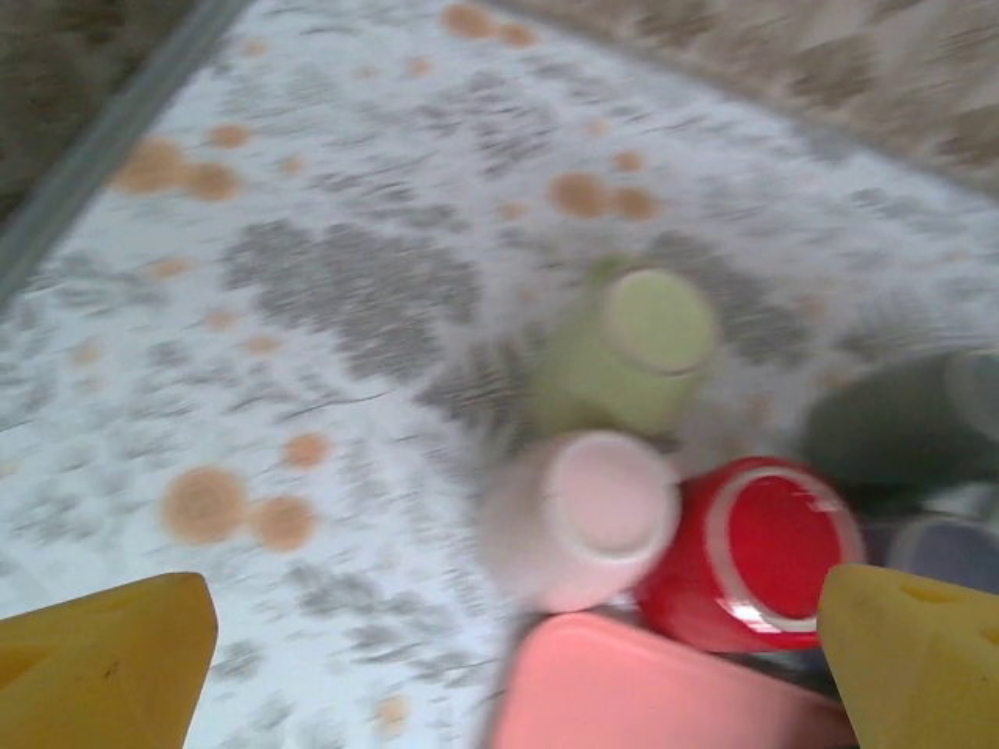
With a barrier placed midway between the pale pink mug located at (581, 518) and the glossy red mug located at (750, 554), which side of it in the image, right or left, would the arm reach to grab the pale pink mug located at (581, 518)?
Left
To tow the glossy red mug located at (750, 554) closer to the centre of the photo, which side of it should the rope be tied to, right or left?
Left
